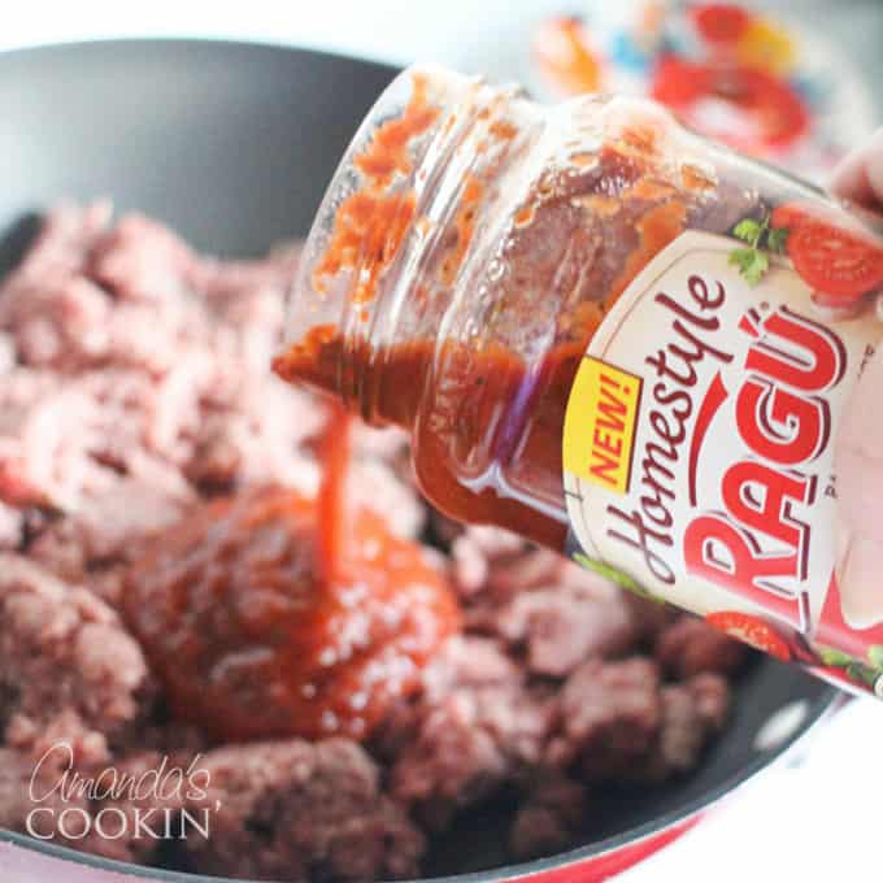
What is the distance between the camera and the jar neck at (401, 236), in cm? ~37.3 centimeters.
